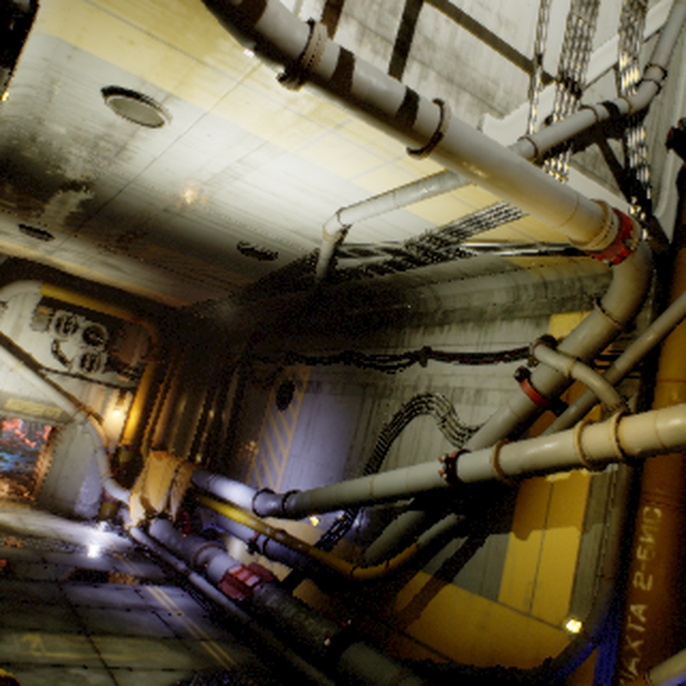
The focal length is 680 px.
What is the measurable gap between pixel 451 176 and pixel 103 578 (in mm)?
11717

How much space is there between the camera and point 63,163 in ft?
39.2

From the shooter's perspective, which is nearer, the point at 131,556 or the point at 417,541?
the point at 417,541

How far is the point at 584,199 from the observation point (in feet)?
25.0

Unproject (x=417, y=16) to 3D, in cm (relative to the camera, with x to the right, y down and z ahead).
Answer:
(83, -356, 722)

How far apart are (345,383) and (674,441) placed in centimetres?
950

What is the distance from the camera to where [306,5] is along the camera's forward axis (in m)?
6.56

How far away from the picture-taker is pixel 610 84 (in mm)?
8773

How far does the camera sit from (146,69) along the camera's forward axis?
789 centimetres

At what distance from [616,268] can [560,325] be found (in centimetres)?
227

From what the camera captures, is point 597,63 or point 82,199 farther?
point 82,199

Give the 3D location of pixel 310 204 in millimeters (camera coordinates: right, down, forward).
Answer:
(-455, -2208, 10738)

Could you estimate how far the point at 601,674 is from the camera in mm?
8497

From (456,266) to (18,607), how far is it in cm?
918

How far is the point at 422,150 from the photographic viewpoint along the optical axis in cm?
672

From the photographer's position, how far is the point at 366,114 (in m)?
6.39

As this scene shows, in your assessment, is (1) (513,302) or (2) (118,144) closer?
(2) (118,144)

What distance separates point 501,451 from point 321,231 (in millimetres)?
5046

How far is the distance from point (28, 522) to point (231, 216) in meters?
11.9

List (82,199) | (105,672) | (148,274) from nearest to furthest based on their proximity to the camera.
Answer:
(105,672) → (82,199) → (148,274)

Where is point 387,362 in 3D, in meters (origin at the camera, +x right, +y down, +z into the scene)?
(1.03, 0.37, 14.65)

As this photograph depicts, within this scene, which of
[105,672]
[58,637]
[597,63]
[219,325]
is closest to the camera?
[597,63]

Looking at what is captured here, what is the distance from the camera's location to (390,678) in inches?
390
